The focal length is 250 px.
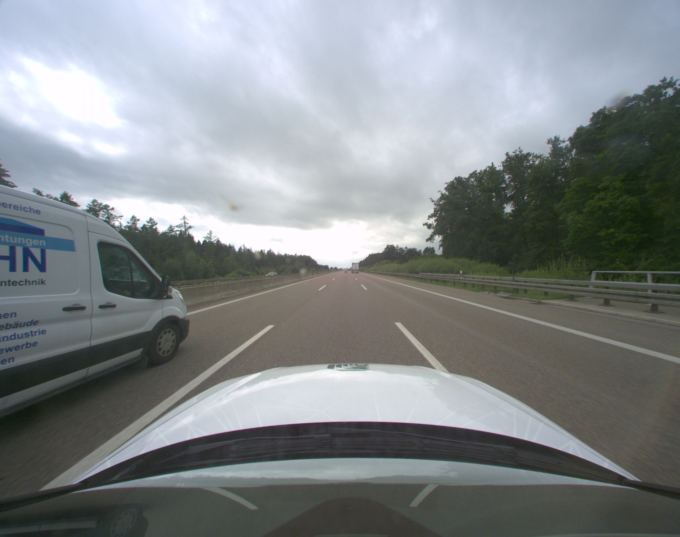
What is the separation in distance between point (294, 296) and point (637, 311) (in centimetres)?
1372

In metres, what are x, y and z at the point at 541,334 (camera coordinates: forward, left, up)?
(5.68, -4.40, -1.49)

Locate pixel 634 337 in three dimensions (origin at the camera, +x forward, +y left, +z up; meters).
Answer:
(5.33, -6.07, -1.47)

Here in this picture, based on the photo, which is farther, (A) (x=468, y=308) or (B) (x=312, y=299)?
(B) (x=312, y=299)

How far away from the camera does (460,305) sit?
1019 centimetres

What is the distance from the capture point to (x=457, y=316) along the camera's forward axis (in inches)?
311

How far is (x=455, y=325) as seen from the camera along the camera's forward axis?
674 centimetres

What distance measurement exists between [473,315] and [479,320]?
79 centimetres

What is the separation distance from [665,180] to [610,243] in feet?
22.2

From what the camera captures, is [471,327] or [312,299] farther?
[312,299]

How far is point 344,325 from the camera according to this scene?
6982mm

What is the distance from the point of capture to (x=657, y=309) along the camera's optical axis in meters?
7.49

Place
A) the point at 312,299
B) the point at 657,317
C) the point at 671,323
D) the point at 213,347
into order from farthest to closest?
the point at 312,299 > the point at 657,317 > the point at 671,323 > the point at 213,347

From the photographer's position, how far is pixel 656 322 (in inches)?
265

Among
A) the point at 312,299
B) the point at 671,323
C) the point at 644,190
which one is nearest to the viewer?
the point at 671,323

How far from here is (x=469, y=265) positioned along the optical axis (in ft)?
127

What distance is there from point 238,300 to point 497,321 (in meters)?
11.5

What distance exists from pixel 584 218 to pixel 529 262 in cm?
1279

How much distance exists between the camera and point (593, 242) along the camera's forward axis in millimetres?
33745

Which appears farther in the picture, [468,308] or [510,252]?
[510,252]

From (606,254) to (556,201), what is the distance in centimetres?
1207

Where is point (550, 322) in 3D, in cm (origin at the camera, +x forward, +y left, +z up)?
(684, -553, -149)

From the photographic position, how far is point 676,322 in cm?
634
